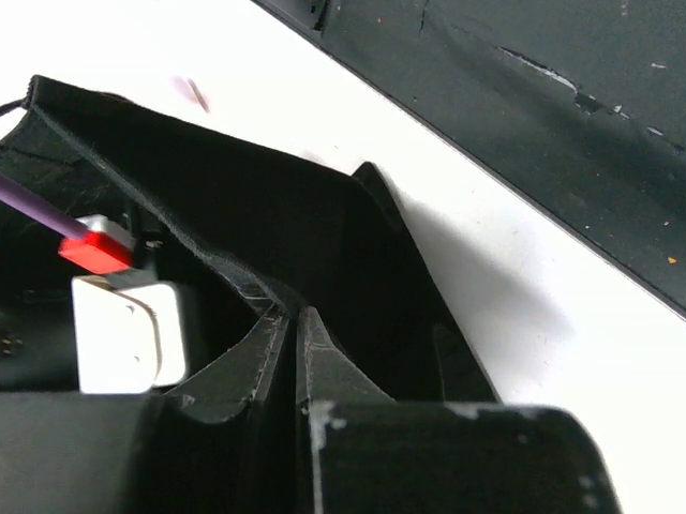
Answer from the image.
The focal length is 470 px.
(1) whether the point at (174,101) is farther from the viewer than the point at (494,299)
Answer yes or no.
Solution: Yes.
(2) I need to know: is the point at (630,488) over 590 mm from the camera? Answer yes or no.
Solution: No.
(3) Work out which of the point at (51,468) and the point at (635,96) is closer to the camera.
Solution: The point at (51,468).
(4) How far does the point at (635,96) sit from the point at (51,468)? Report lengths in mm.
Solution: ~275 mm.
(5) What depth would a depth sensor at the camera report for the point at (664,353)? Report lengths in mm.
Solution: ~239 mm.
